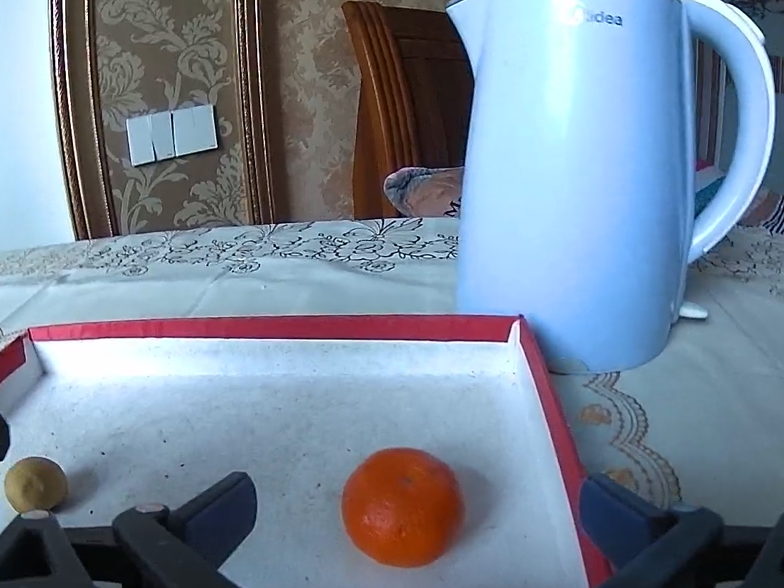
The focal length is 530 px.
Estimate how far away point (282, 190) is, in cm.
109.4
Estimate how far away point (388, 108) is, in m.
1.054
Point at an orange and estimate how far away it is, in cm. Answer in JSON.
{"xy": [402, 506], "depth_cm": 16.4}
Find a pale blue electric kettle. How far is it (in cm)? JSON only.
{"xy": [583, 185], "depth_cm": 26.1}
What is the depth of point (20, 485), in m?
0.177
